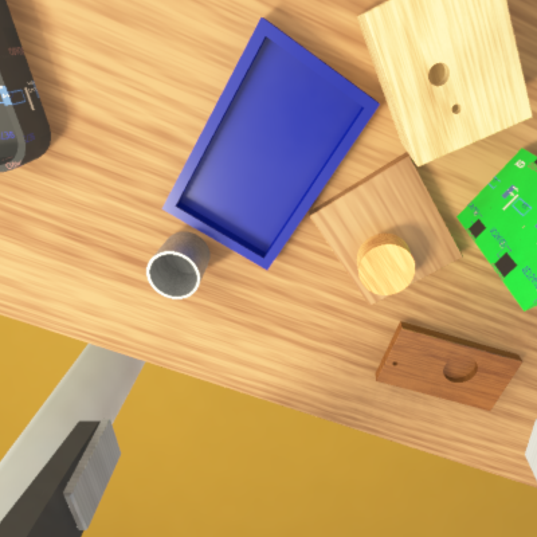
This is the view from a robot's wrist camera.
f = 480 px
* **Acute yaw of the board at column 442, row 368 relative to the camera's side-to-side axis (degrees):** 15
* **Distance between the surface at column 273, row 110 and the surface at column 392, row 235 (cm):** 11
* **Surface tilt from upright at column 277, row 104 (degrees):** 90
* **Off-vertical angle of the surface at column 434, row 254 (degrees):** 90
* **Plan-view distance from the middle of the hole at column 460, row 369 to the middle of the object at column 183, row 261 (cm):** 22
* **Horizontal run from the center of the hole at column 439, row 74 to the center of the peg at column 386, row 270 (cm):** 12
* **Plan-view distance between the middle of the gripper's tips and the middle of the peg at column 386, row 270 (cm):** 6
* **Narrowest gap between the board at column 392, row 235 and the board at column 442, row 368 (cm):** 3
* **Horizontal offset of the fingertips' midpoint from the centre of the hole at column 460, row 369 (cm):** 18
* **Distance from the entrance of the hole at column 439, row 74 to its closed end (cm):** 1
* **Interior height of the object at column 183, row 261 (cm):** 3
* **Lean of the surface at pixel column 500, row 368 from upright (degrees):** 90
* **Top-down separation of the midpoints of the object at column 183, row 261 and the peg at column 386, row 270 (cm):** 14
